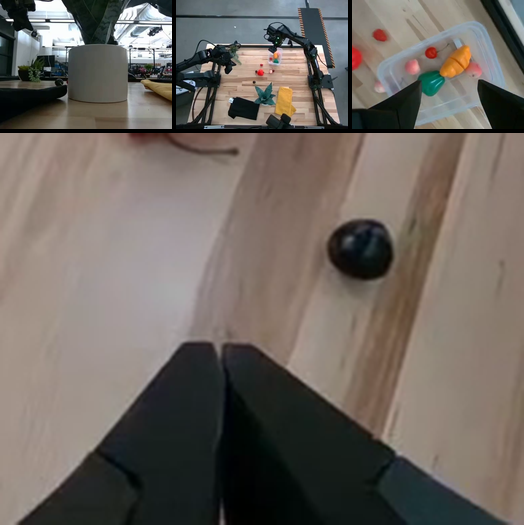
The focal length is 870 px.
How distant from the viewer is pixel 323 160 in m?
0.369

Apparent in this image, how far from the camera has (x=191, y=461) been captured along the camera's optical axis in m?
0.075

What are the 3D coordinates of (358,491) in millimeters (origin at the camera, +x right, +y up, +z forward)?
(7, -12, 71)

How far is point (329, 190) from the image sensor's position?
367mm

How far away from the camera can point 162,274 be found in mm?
332

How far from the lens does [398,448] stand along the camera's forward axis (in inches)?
13.77

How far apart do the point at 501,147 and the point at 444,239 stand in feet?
0.190

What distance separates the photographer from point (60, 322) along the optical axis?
1.029 feet

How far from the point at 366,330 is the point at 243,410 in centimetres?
27.3

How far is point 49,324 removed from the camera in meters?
0.312

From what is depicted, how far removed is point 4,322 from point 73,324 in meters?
0.025

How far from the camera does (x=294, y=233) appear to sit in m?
0.356

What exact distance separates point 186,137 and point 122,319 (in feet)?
0.269

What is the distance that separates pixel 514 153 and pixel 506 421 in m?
0.123

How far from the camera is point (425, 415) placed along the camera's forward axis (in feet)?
1.172

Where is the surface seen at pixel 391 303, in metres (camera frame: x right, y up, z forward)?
(0.051, 0.011, 0.364)

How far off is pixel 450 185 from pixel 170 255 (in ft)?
0.437

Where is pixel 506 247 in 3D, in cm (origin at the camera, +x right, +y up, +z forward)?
(10.4, 3.6, 39.1)
